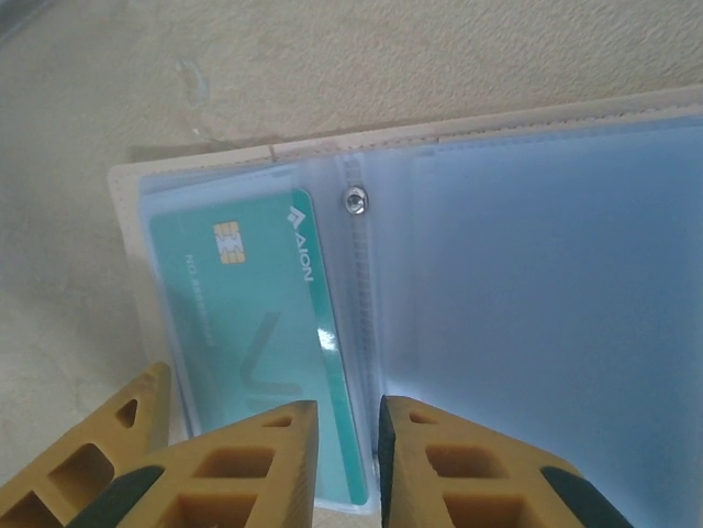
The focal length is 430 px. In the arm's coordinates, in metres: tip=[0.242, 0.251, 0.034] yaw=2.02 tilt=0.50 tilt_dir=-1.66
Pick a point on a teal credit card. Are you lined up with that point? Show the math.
Teal credit card: at (240, 266)
Spot straight below the gripper: (382, 382)
Error right in the image ≈ -0.039 m
Error up in the image ≈ 0.028 m
Image right, in the arm's axes = (cos(yaw), sin(yaw)) = (cos(2.02), sin(2.02)) = (-0.434, 0.901)
Image up, in the arm's axes = (-sin(yaw), cos(yaw)) = (-0.901, -0.434)
Move = error right · image right + error up · image up = -0.039 · (-0.434, 0.901) + 0.028 · (-0.901, -0.434) = (-0.008, -0.047) m
New position = tip + move = (0.242, 0.251) + (-0.008, -0.047) = (0.234, 0.204) m
Distance to move = √((-0.008)² + (-0.047)²) = 0.048 m
Lined up (within 0.02 m)? 0.048 ≥ 0.02, so no
